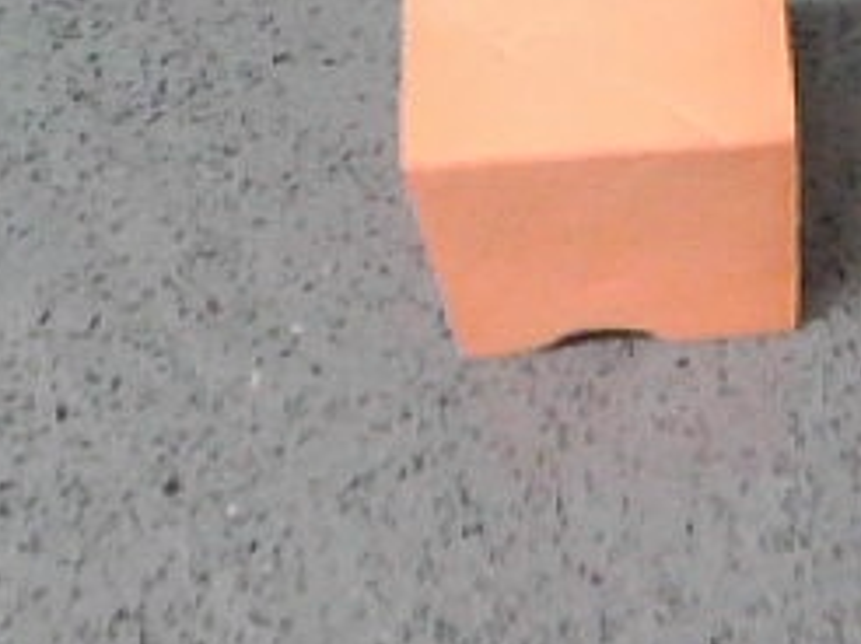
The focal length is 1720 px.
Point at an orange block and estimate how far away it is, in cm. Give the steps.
Position in the image: (600, 127)
Opposite edges: (403, 116), (794, 86)
Size in the image = sqrt((794 - 403)^2 + (116 - 86)^2) = 392 px
Physical size: about 6.1 cm
Distance from the camera = focal length * physical size / size in the image = 1720 * 6.1 / 392 = 26.8 cm
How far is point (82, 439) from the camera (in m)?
0.316
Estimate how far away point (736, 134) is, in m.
0.264
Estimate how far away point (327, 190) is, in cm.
33.8
